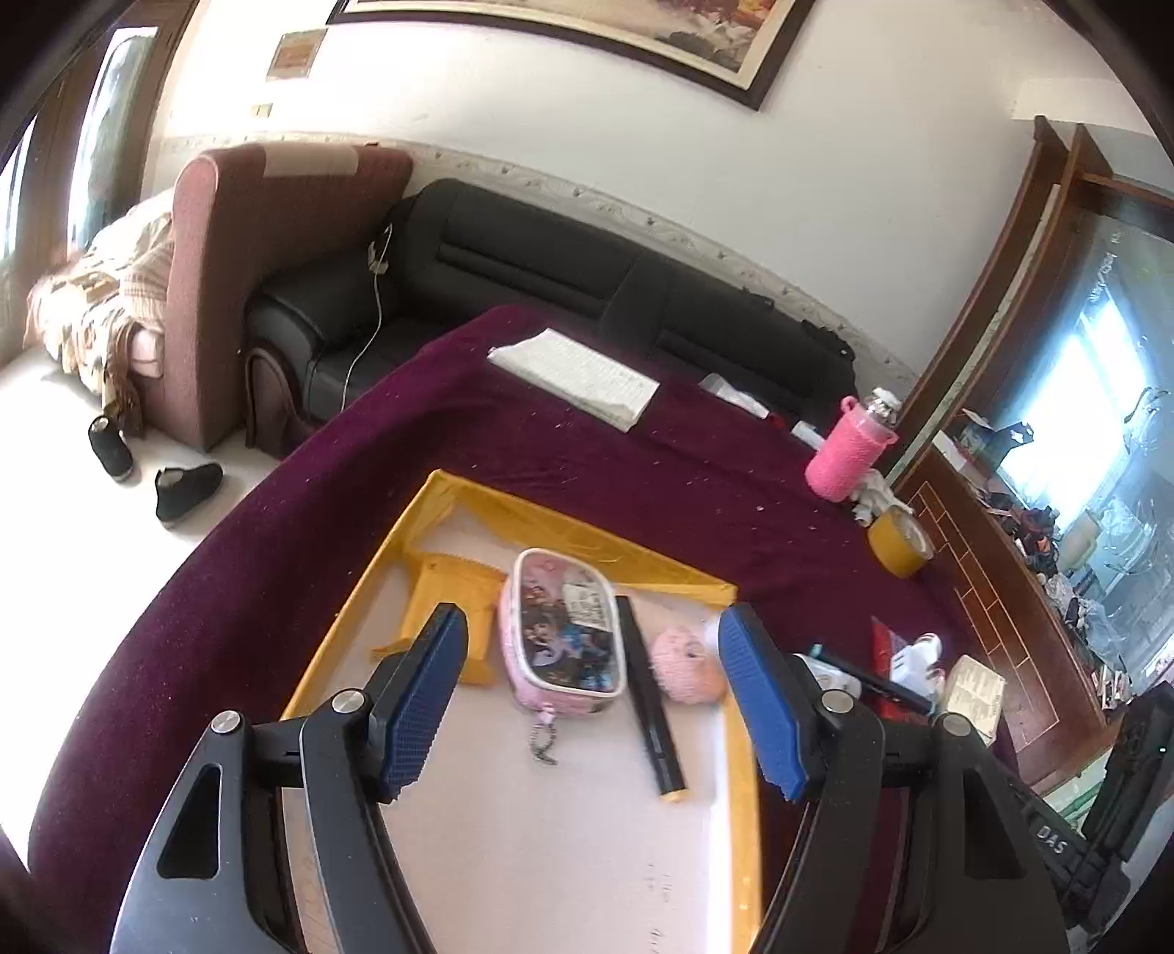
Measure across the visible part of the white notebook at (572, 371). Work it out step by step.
Real span ≈ 18.5 cm
Edge pixels: (517, 342), (644, 409)
Apparent span = √((644 − 517)² + (409 − 342)²) = 144 px
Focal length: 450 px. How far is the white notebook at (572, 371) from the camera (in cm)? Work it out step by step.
Depth = focal length × real span ÷ apparent span = 450 × 18.5 ÷ 144 = 57.8 cm
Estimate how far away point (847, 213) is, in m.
1.24
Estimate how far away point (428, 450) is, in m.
0.34
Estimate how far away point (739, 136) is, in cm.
115.1
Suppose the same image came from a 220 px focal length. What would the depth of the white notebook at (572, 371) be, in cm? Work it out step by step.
Depth = focal length × real span ÷ apparent span = 220 × 18.5 ÷ 144 = 28.3 cm
